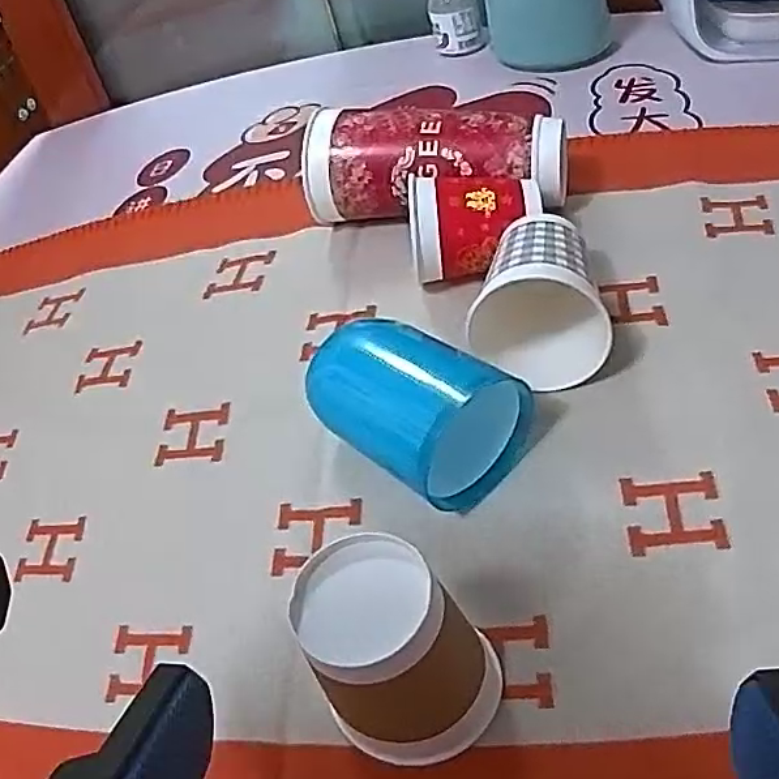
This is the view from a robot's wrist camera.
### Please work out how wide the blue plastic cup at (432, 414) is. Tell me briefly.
Looks like 67 mm.

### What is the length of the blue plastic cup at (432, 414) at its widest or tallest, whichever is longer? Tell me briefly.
117 mm end to end.

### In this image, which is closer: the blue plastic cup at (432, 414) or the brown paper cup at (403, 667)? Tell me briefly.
The brown paper cup is nearer the lens.

